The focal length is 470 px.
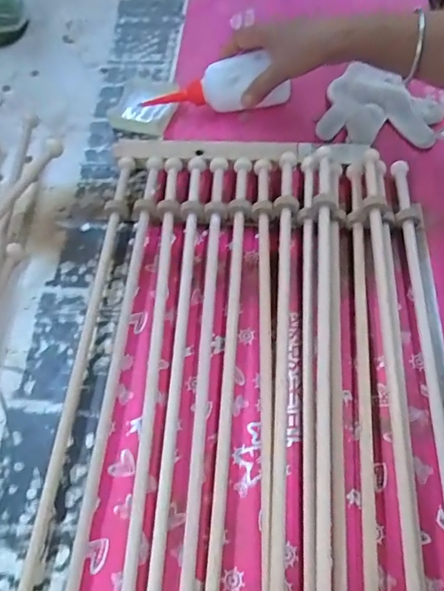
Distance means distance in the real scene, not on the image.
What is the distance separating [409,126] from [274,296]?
280mm

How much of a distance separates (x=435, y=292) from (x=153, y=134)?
38.0 centimetres

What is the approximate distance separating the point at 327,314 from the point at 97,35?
0.542 metres

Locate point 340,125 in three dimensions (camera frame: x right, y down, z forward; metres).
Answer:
(0.142, -0.201, 0.553)

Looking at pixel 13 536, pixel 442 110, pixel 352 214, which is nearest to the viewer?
pixel 13 536

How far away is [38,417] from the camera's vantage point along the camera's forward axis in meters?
0.423

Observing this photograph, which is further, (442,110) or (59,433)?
(442,110)

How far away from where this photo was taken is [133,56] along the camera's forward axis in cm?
67.3

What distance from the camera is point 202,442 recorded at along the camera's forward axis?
396 millimetres

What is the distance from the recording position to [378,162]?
489 millimetres

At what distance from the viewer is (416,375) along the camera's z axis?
40.2 cm

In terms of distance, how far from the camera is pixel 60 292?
1.595ft

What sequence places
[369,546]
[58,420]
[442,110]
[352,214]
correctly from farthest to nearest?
[442,110], [352,214], [58,420], [369,546]

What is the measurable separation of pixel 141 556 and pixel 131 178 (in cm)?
39.1

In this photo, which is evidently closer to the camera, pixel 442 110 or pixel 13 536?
pixel 13 536

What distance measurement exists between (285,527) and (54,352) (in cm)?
26.2

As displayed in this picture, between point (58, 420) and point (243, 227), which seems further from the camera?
point (243, 227)

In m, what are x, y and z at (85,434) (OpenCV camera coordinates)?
(-0.117, 0.121, 0.412)

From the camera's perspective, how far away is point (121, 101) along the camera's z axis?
2.024 feet

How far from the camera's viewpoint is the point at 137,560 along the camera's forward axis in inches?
13.99

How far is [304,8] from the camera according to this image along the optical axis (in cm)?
71.8

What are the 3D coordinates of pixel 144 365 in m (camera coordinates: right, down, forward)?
(-0.070, 0.065, 0.437)

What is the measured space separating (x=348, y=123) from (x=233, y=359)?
323 millimetres
